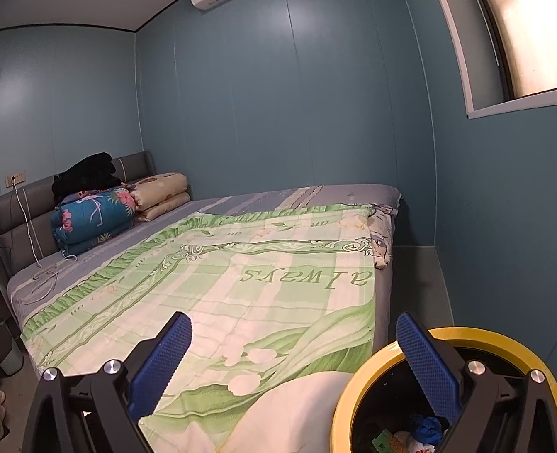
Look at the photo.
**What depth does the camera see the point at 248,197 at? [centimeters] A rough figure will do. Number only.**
194

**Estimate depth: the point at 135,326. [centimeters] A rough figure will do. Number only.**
52

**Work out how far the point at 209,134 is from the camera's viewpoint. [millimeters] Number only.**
2064

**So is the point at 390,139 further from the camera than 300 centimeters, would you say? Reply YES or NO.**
NO

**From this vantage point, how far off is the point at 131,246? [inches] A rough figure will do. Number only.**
48

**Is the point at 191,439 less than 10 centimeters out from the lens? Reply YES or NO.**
NO

